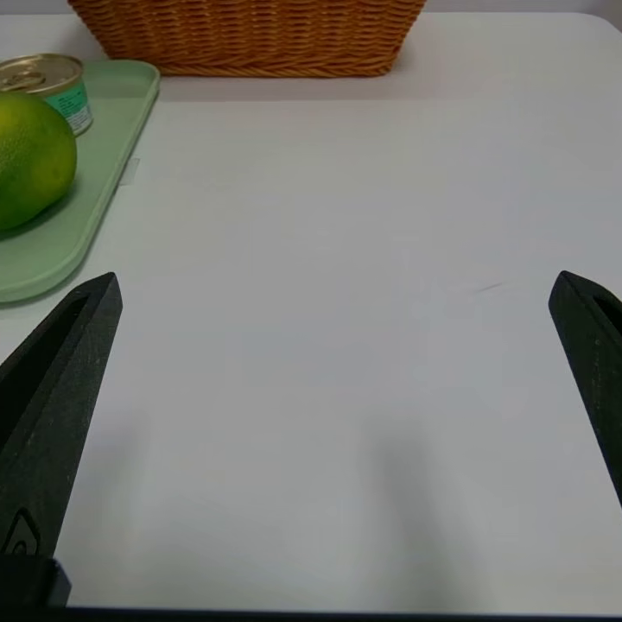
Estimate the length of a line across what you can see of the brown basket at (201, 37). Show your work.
Real span: about 23.3 cm
Opposite edges: (97, 38), (403, 38)
Span in the image = 403 - 97 = 306 px
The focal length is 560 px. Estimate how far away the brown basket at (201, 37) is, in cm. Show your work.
Depth = focal length * real span / span in the image = 560 * 23.3 / 306 = 42.6 cm
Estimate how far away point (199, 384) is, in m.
0.22
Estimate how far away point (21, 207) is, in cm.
28.2
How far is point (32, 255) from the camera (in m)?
0.28
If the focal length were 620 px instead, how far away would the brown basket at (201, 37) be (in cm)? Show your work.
Depth = focal length * real span / span in the image = 620 * 23.3 / 306 = 47.2 cm
